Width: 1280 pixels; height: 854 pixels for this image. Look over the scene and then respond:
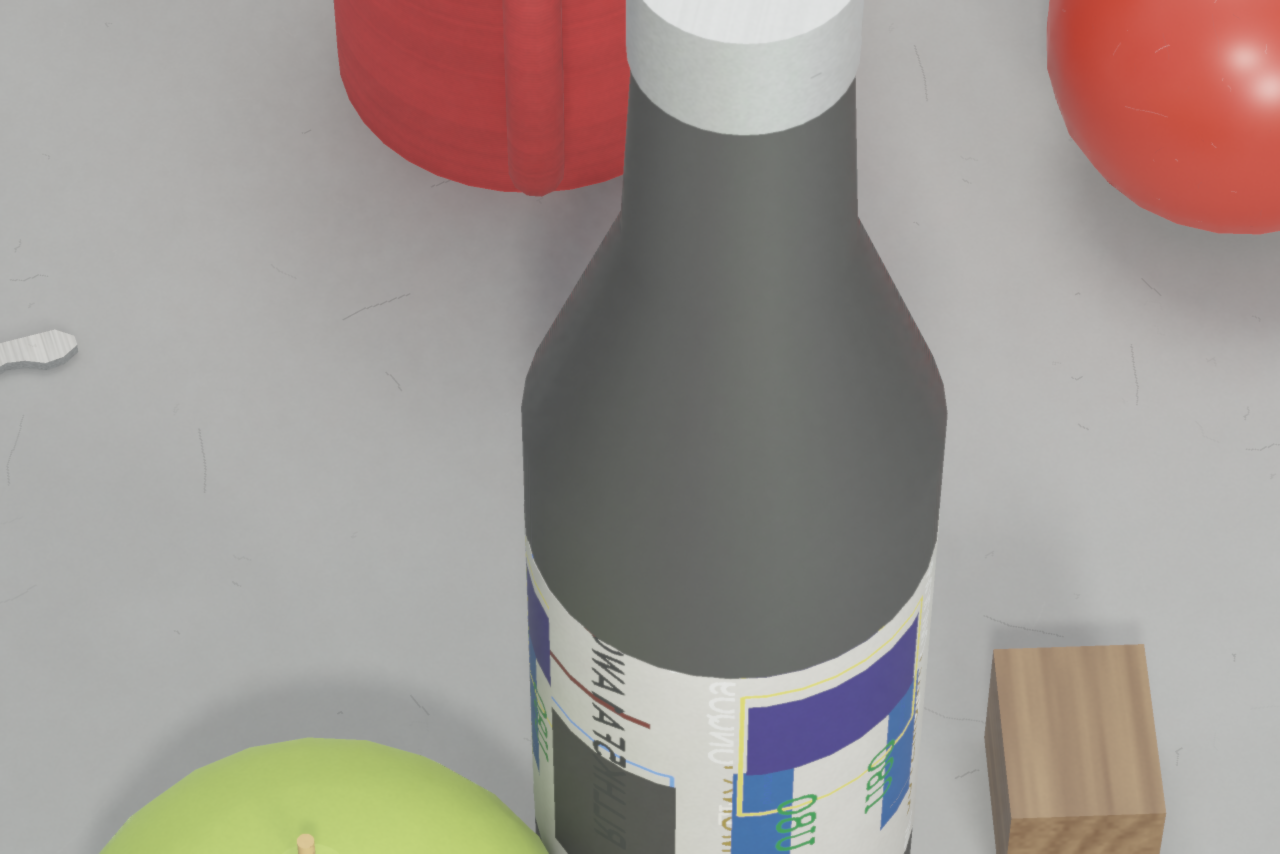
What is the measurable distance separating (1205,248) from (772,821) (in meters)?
0.208

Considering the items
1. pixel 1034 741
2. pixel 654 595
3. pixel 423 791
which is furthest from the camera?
pixel 1034 741

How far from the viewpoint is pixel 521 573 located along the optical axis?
80.7cm

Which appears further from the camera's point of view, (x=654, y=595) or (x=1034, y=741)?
(x=1034, y=741)

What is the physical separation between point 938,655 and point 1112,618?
3.1 cm

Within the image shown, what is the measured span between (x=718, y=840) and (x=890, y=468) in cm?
7.8

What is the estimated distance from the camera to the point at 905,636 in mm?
669

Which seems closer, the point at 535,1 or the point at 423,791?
the point at 423,791

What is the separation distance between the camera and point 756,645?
0.648 m

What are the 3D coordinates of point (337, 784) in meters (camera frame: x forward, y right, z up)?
(0.691, -0.045, -0.053)

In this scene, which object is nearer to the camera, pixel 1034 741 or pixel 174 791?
pixel 174 791

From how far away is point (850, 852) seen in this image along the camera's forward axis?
70.2 centimetres

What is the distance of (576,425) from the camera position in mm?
636

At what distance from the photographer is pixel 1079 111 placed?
2.718 ft

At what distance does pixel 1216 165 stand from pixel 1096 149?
0.025 m

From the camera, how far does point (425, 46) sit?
83.5 centimetres

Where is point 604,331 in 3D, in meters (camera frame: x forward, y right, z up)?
(0.627, -0.005, 0.013)

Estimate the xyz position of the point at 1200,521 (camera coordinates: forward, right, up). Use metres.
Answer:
(0.814, 0.098, -0.017)

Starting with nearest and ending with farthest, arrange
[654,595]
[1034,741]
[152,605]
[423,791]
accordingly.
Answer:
[654,595] → [423,791] → [1034,741] → [152,605]

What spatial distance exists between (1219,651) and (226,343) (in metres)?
0.186

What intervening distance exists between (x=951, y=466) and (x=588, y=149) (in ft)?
0.302

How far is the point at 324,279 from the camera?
847mm

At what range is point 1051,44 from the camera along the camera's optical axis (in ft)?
2.735
